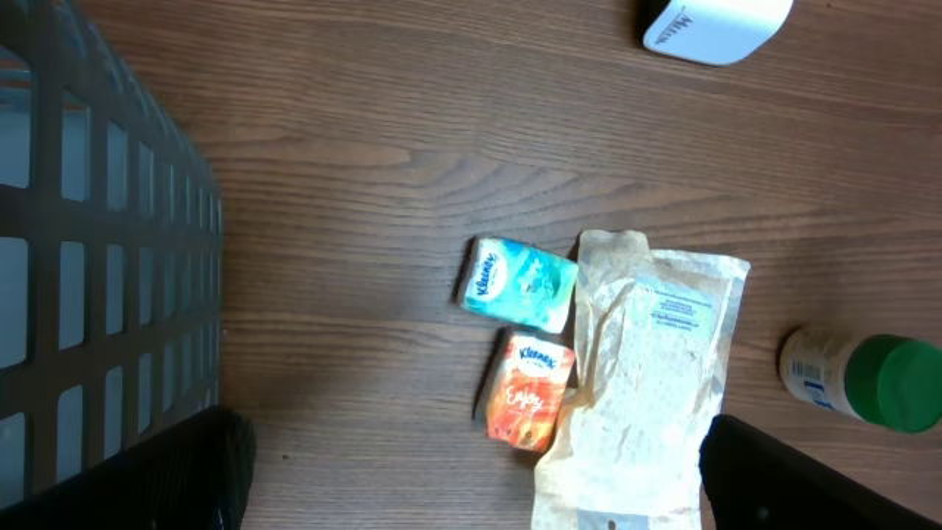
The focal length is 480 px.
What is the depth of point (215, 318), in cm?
28.4
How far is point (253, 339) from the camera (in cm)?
32.1
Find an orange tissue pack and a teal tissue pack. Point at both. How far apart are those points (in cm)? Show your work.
Orange tissue pack: pixel (524, 387), depth ≈ 33.2 cm
Teal tissue pack: pixel (518, 280), depth ≈ 32.7 cm
Gap across the image ≈ 7.5 cm
Depth gap = 33.2 − 32.7 = 0.5 cm
Distance = √(gap across the image² + depth gap²) = √(7.5² + 0.5²) = 7.5 cm
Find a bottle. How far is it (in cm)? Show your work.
Pixel: (869, 376)
Opposite edges: (852, 418), (873, 335)
Span in pixels = √((873 − 852)² + (418 − 335)²) = 86 px
Physical span ≈ 6.2 cm
Distance = focal length × physical span / span in pixels = 480 × 6.2 / 86 = 34.6 cm
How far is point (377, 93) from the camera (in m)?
0.336
